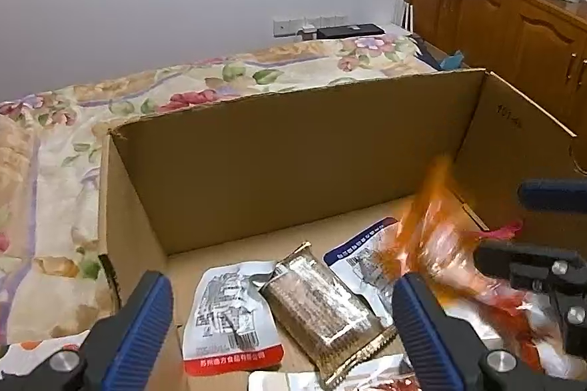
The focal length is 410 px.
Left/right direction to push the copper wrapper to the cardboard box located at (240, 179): left.
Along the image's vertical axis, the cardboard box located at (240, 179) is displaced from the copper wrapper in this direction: up.
